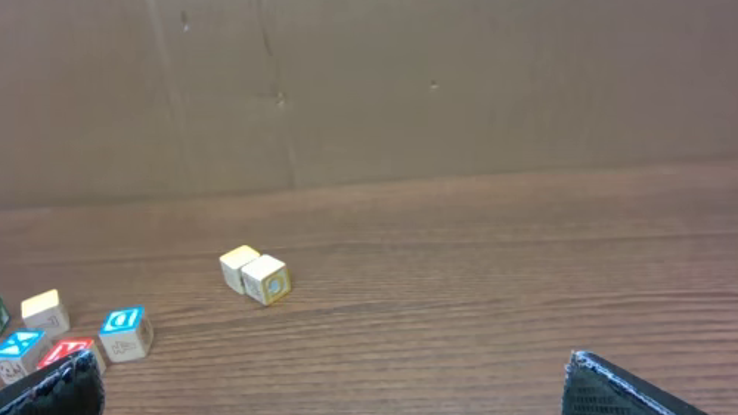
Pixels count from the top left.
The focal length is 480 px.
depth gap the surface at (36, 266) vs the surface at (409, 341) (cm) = 16.4
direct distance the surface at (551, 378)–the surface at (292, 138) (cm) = 42.5
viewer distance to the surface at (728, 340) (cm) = 34.3
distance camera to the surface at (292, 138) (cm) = 62.6
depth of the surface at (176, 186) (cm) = 67.0
